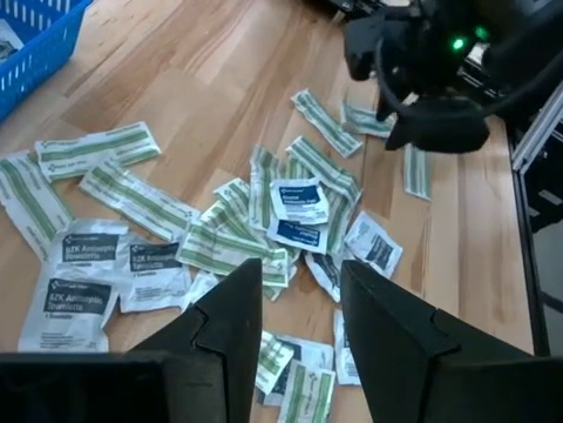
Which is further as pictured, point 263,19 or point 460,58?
point 263,19

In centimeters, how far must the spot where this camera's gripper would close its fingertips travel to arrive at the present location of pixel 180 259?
18.4

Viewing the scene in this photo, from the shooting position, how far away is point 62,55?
303 mm

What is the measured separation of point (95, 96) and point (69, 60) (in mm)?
44

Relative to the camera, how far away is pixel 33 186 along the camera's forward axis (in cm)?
25.4

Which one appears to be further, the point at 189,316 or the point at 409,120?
the point at 409,120

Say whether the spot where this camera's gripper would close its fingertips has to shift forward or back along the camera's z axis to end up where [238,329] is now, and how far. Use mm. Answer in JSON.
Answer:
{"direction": "back", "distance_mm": 42}

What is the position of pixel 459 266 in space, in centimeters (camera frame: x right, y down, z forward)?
(18.4, 5.7, 39.9)

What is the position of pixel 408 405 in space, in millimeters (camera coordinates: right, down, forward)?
(22, 34, 67)

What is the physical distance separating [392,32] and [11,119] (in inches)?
12.32

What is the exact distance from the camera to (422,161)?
18.08 inches

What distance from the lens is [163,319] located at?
251mm

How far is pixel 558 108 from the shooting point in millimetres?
530

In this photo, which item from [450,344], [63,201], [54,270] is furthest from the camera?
[63,201]

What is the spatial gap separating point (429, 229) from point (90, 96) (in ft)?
1.149

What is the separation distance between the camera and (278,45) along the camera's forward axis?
45.3 cm

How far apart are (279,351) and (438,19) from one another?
0.289 metres

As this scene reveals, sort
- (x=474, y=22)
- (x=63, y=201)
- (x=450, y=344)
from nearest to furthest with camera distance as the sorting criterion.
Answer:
(x=450, y=344)
(x=63, y=201)
(x=474, y=22)

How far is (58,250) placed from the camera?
24.1 centimetres

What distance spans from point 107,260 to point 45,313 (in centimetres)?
4.8

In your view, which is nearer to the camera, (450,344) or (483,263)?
(450,344)

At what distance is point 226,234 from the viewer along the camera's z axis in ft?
0.989

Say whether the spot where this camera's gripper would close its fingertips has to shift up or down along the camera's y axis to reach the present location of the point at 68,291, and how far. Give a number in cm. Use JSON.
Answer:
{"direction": "down", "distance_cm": 3.0}

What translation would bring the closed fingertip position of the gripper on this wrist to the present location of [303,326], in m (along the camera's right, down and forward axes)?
(0.010, 0.068, 0.182)

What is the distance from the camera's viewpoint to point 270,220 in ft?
1.058

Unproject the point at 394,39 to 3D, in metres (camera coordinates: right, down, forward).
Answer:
(0.096, -0.146, 0.327)

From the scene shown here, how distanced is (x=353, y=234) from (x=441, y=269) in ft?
0.346
